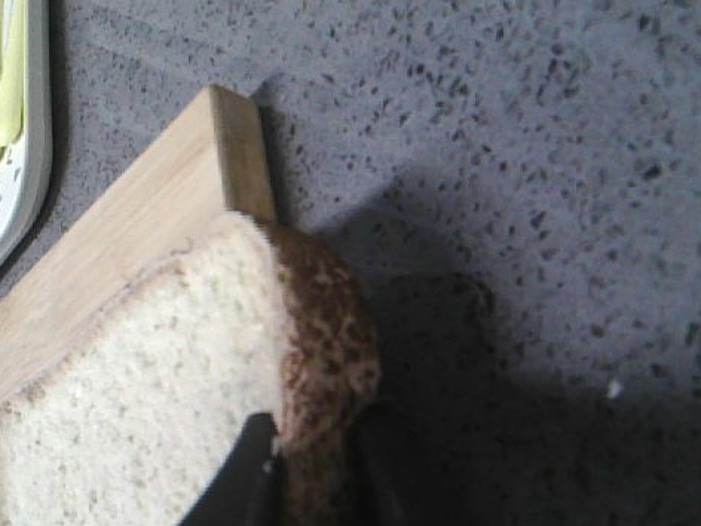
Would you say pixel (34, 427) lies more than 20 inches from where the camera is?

No.

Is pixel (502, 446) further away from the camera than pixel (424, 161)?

No.

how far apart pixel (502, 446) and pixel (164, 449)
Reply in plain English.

Approximately 2.6 inches.

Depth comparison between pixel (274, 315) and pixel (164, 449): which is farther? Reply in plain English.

Pixel (164, 449).

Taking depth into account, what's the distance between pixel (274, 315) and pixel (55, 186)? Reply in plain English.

Looks like 9.1 inches.

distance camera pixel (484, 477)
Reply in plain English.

Maybe 5.1 inches.

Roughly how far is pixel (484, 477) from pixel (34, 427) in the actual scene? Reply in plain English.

Roughly 4.8 inches in a straight line.

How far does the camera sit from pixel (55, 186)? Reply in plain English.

12.0 inches from the camera.

